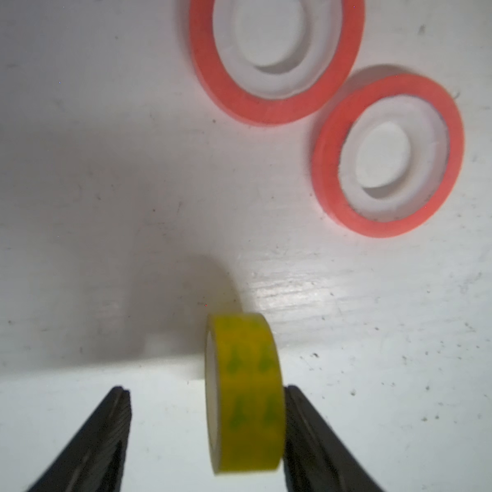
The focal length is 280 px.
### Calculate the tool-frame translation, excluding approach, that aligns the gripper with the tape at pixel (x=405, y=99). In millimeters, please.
right by 67 mm, then up by 86 mm

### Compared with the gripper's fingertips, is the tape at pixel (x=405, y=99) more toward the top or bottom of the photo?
top

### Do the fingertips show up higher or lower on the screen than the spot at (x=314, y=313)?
lower

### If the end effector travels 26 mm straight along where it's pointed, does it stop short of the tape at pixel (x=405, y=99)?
yes

